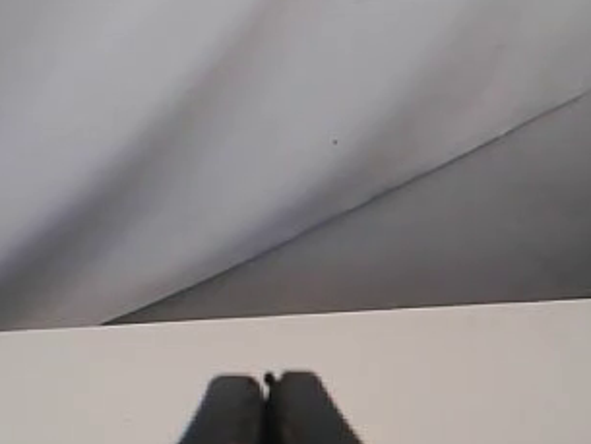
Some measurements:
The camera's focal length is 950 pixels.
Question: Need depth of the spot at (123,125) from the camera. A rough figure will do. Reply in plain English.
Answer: 67 centimetres, roughly.

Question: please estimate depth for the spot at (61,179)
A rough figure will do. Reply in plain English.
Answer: Roughly 68 centimetres from the viewpoint.

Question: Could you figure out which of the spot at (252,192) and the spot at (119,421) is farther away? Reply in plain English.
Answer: The spot at (252,192) lies farther out.

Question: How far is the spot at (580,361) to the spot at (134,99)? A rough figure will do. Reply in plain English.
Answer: 35 centimetres

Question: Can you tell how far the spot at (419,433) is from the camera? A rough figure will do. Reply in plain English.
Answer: The depth is 43 centimetres.

